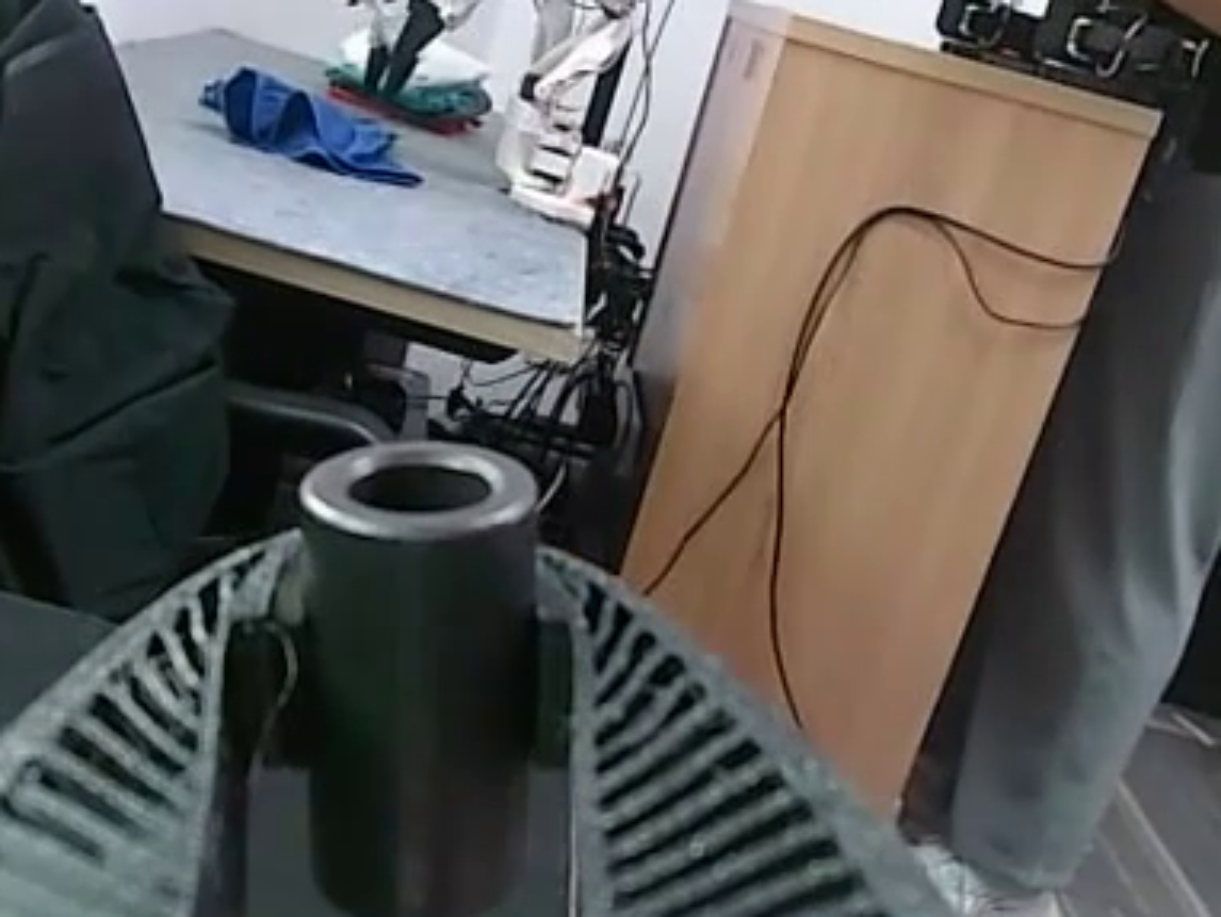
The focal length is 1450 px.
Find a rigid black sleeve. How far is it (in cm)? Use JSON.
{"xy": [417, 765], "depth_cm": 12.0}
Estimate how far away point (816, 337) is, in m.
1.072
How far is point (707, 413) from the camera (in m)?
1.104
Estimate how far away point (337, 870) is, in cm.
12.4
